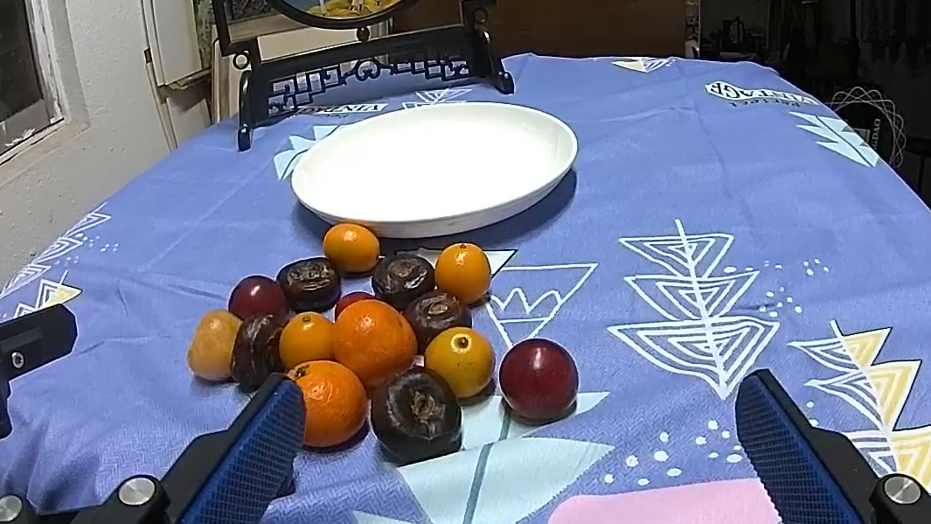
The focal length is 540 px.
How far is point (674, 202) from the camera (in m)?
0.443
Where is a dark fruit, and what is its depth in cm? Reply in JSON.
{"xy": [414, 414], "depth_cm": 22.8}
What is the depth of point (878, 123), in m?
1.274
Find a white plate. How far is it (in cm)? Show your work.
Pixel: (439, 169)
Edges: (296, 197), (576, 143)
Size in the image = √((576 − 296)² + (197 − 143)²) = 285 px
Real size ≈ 25.2 cm
Distance from the camera = focal length × real size ÷ size in the image = 540 × 25.2 ÷ 285 = 47.7 cm
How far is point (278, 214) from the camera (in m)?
0.463
